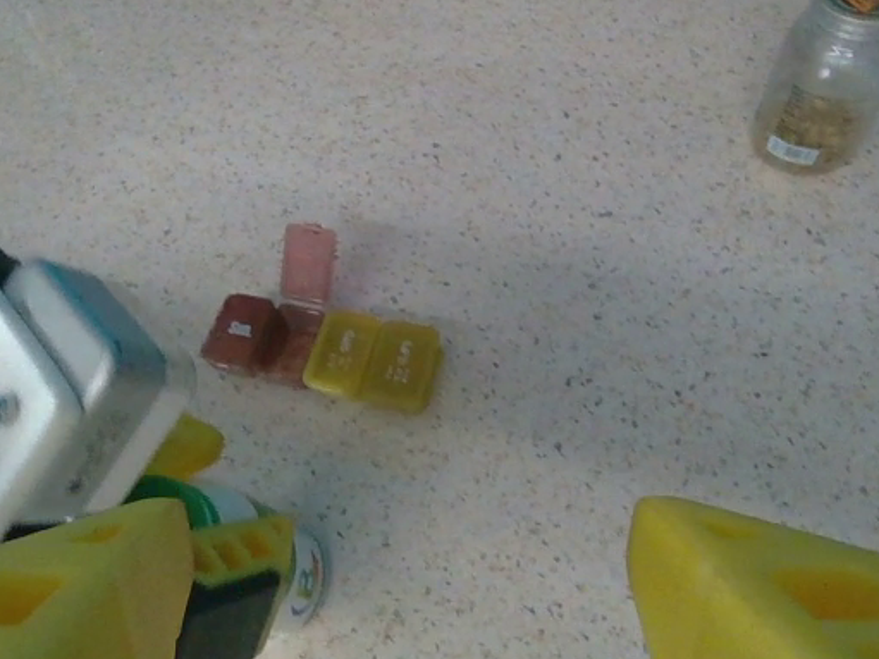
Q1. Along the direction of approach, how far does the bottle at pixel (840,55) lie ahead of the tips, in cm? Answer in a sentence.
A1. The approach-axis offset between the TCP and the bottle at pixel (840,55) is 23.2 cm.

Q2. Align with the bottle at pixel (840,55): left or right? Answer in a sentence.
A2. The lateral correction needed for the bottle at pixel (840,55) is to the right.

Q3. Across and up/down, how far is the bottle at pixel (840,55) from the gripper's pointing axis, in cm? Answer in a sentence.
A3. The in-plane displacement from the gripper axis to the bottle at pixel (840,55) amounts to 18.7 cm to the right and 3.3 cm up.

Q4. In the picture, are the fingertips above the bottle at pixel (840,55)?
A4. No.

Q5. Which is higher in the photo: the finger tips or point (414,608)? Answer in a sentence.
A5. In the photo, the finger tips appear higher than point (414,608).

